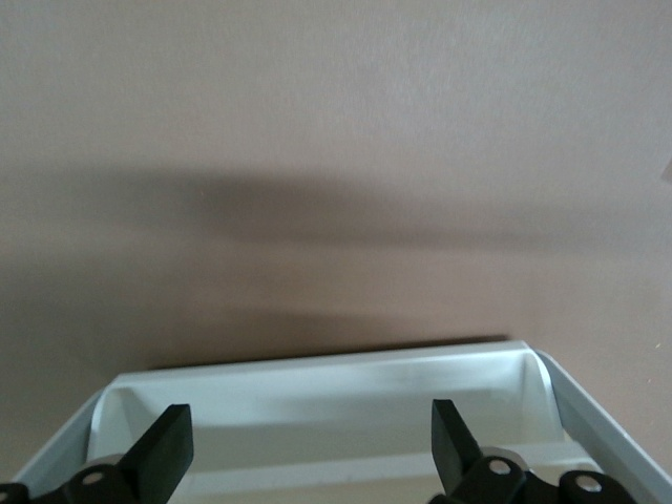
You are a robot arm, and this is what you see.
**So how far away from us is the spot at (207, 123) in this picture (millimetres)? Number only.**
215

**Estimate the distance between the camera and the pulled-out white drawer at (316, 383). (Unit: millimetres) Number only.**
236

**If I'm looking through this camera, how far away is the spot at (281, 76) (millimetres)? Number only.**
209

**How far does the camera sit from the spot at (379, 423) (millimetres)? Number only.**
243

